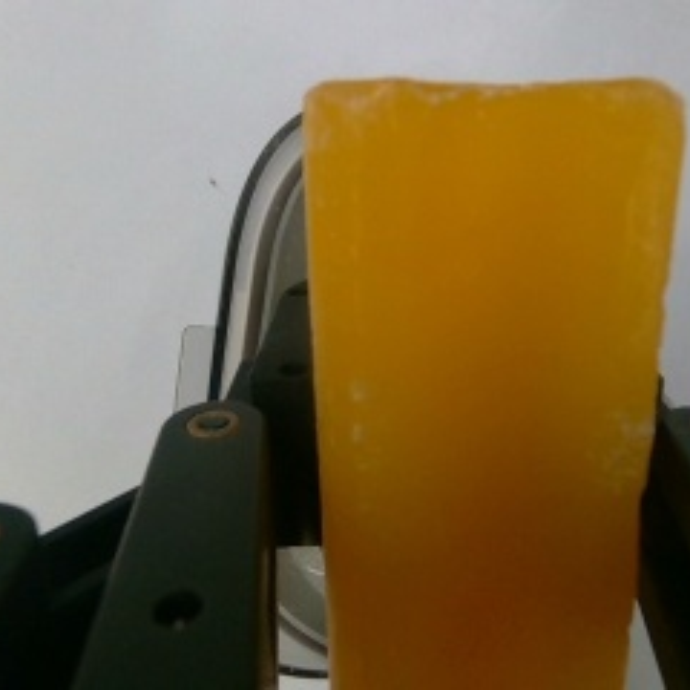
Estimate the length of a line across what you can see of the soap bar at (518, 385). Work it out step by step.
Physical size ~ 4.0 cm
Endpoints: (317, 385), (656, 385)
Apparent size = 656 - 317 = 339 px
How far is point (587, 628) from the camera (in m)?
0.076
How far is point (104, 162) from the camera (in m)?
0.189
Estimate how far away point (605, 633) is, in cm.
7.6
